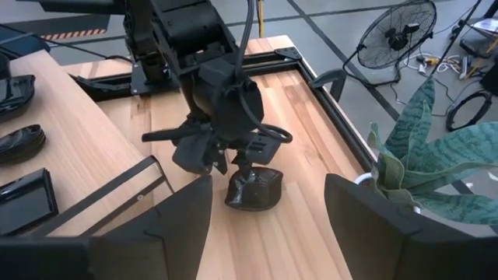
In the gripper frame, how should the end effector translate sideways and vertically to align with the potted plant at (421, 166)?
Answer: Right 19.9cm, down 7.7cm
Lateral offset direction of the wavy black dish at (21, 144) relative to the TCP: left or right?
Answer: Left
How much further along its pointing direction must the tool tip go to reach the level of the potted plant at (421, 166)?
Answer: 17.6cm
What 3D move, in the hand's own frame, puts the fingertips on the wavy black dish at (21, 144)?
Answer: Left 27.9cm, down 5.1cm, forward 18.0cm
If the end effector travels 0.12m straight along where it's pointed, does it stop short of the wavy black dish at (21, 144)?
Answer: Yes
